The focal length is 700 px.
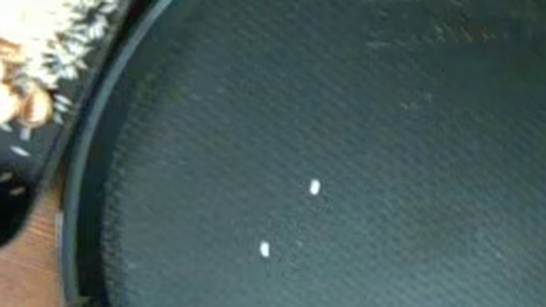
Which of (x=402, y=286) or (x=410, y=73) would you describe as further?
(x=402, y=286)

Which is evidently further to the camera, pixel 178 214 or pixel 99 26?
pixel 178 214

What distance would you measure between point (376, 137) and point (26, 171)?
0.159 metres

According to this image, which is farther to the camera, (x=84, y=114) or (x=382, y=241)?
(x=382, y=241)

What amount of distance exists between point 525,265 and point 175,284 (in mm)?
177

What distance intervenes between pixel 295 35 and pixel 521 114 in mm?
119

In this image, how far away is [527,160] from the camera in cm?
33.9

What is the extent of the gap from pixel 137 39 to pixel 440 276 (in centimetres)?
18.8

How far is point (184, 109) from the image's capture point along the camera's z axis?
323mm

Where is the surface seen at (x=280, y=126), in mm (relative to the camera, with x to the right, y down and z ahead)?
(4, -13, 328)

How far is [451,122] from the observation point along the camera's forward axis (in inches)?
13.07

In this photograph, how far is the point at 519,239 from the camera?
13.78 inches

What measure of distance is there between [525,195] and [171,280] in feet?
0.588

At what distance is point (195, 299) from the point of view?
0.347 meters

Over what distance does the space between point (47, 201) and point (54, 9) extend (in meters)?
0.087

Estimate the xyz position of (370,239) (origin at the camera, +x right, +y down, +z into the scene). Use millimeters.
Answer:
(49, 42, 345)

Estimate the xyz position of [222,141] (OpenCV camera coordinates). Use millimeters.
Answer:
(-22, -6, 328)

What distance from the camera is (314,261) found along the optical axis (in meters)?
0.347

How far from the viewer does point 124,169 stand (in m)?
0.328

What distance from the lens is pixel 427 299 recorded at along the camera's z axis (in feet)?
1.167

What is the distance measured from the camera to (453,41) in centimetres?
32.1
